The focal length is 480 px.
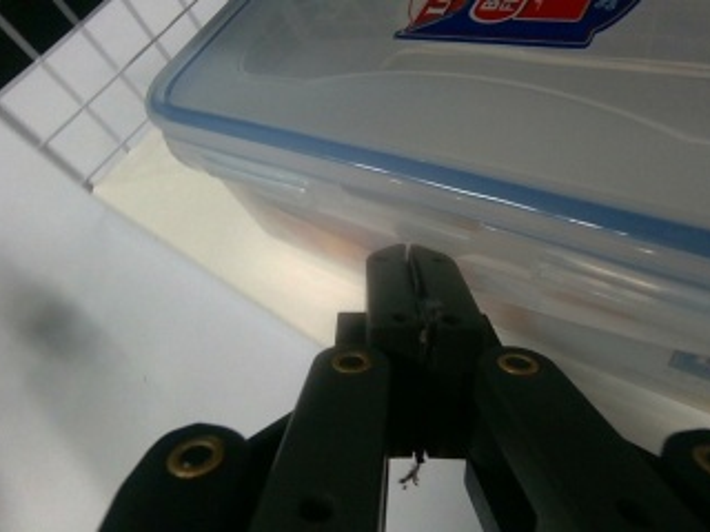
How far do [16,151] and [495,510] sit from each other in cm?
38.7

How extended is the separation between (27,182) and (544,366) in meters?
0.34

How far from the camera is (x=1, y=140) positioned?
13.95 inches

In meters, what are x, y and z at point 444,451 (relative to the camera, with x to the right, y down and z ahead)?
(0.016, 0.034, 0.087)

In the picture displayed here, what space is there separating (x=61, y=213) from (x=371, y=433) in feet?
0.91

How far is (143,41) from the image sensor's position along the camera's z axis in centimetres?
36.7

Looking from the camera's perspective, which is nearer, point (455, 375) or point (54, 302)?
point (455, 375)

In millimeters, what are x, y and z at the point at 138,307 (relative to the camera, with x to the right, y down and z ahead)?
(-96, 18, 214)

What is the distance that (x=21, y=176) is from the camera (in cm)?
31.5

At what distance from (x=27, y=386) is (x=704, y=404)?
244mm

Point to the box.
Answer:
[511, 134]

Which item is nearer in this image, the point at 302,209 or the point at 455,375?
the point at 455,375

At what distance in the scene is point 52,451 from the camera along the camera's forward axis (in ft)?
0.61

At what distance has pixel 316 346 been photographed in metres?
0.17

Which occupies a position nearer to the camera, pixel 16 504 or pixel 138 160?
pixel 16 504

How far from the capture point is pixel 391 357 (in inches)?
3.30

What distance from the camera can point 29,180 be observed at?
1.010 feet

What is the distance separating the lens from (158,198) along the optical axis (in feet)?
0.75
